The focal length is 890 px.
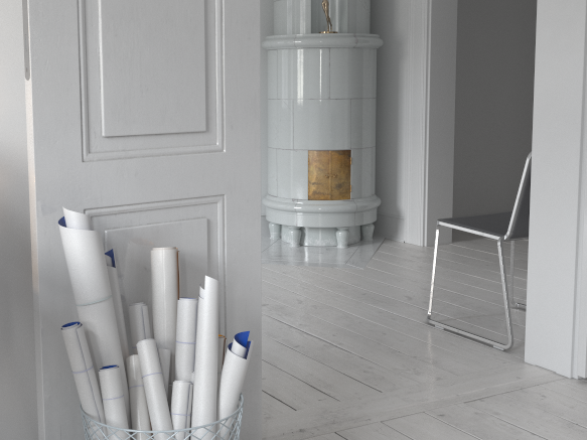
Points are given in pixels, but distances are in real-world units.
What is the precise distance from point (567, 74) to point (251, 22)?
4.46 feet

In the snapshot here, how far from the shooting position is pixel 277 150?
18.8 ft

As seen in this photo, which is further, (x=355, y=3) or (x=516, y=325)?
(x=355, y=3)

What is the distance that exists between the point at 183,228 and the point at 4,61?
23.8 inches

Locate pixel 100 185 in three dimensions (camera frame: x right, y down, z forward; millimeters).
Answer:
(-461, -81, 2098)

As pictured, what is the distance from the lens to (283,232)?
19.5 feet

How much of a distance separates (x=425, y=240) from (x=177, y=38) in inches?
151

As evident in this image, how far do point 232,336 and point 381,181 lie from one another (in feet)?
12.5

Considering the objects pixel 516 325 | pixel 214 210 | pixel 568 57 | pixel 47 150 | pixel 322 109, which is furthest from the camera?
pixel 322 109

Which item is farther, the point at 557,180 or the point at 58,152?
the point at 557,180

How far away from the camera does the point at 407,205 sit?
5892 mm

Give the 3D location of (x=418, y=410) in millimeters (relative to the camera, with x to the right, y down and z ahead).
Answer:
(402, 617, 2963)

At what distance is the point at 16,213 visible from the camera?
2.13m

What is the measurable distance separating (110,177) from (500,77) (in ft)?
17.9

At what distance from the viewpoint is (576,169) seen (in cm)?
320

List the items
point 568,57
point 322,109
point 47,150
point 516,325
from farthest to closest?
point 322,109 > point 516,325 > point 568,57 > point 47,150

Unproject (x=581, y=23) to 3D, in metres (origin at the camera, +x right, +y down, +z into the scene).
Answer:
(0.98, -0.67, 3.12)

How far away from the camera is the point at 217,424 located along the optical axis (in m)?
2.06

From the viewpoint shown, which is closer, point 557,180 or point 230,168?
point 230,168

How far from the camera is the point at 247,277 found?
7.99 feet

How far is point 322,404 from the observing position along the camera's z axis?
301cm

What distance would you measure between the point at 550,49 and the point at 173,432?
79.5 inches

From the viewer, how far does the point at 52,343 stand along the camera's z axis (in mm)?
2065
